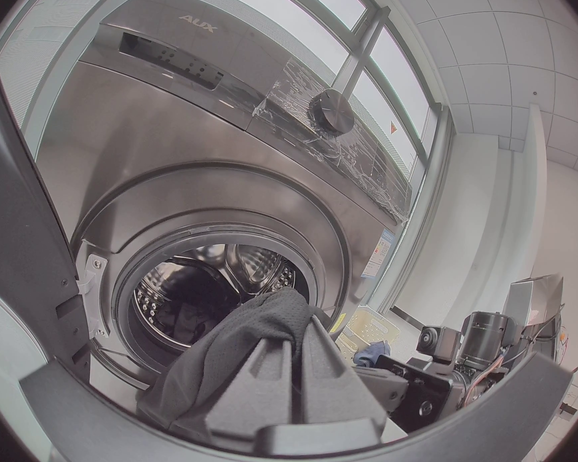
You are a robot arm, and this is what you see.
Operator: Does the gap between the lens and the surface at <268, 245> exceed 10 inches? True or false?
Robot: False
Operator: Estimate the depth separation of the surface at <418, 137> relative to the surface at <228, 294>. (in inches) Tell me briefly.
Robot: About 38.8 inches.
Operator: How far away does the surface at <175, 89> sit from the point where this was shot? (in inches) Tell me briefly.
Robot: 4.3 inches from the camera.
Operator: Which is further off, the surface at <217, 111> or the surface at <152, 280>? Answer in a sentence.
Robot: The surface at <152, 280> sits farther back.
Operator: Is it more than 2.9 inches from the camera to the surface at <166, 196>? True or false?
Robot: True
